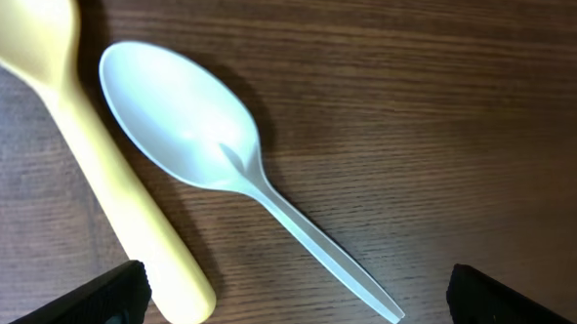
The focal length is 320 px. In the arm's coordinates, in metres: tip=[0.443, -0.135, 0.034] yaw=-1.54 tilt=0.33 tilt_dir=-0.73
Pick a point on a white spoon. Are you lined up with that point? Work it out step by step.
White spoon: at (185, 118)
Going straight down, the gripper lands at: (274, 224)
Offset right in the image ≈ -0.034 m
Offset up in the image ≈ 0.045 m
Image right, in the arm's axes = (cos(yaw), sin(yaw)) = (cos(-1.54), sin(-1.54)) = (0.031, -1.000)
Image up, in the arm's axes = (-sin(yaw), cos(yaw)) = (1.000, 0.031)
Move = offset right * image right + offset up * image up = -0.034 * (0.031, -1.000) + 0.045 * (1.000, 0.031) = (0.044, 0.035) m
Target = tip + move = (0.443, -0.135) + (0.044, 0.035) = (0.487, -0.100) m
Length of the move = sqrt(0.044^2 + 0.035^2) = 0.056 m
Lined up (within 0.02 m)? 0.056 >= 0.02, so no
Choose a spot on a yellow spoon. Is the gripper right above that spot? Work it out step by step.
Yellow spoon: at (32, 12)
Going straight down, the gripper lands at: (274, 224)
Offset right in the image ≈ -0.079 m
Offset up in the image ≈ 0.079 m
Image right, in the arm's axes = (cos(yaw), sin(yaw)) = (cos(-1.54), sin(-1.54)) = (0.031, -1.000)
Image up, in the arm's axes = (-sin(yaw), cos(yaw)) = (1.000, 0.031)
Move = offset right * image right + offset up * image up = -0.079 * (0.031, -1.000) + 0.079 * (1.000, 0.031) = (0.077, 0.081) m
Target = tip + move = (0.443, -0.135) + (0.077, 0.081) = (0.520, -0.054) m
Length of the move = sqrt(0.077^2 + 0.081^2) = 0.112 m
Lined up (within 0.02 m)? 0.112 >= 0.02, so no
